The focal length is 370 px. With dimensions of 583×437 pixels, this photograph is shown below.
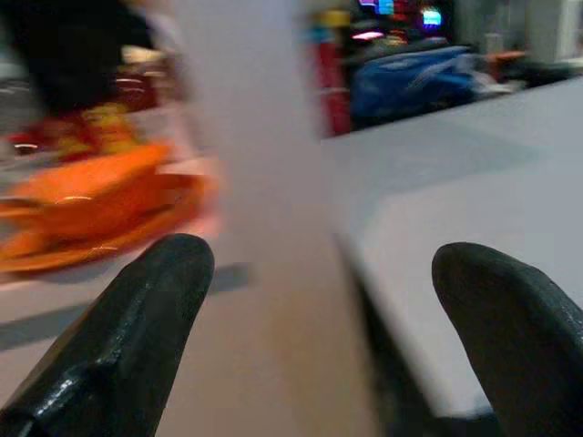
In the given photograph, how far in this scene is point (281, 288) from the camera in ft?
1.125

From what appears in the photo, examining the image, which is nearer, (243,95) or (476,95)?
(243,95)

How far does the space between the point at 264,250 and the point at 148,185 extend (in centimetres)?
14.9

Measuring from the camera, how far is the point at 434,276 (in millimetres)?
103

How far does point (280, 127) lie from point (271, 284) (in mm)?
144

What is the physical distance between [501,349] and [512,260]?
0.72 inches

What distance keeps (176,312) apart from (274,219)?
0.233 metres

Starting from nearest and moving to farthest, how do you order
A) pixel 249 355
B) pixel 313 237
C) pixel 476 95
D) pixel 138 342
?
pixel 138 342 < pixel 313 237 < pixel 249 355 < pixel 476 95

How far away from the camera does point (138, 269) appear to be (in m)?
0.073

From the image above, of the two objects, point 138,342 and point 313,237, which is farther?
point 313,237

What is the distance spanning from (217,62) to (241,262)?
0.538ft

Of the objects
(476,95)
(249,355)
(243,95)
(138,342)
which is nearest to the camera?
(138,342)

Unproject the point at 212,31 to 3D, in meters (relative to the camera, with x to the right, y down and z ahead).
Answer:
(-0.055, -0.126, 0.244)

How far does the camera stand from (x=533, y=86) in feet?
2.968

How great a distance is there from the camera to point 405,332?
25.8 cm

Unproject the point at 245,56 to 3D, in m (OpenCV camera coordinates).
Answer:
(-0.034, -0.112, 0.252)

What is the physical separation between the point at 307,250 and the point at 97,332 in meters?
0.270

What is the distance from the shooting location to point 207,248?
9.9cm

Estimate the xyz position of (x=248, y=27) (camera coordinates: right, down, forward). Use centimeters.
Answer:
(-3.1, -12.8, 24.4)

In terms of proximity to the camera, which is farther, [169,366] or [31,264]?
[31,264]

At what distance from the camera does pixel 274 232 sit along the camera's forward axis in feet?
1.035

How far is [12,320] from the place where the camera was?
335mm

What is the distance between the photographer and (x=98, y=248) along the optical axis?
1.073ft
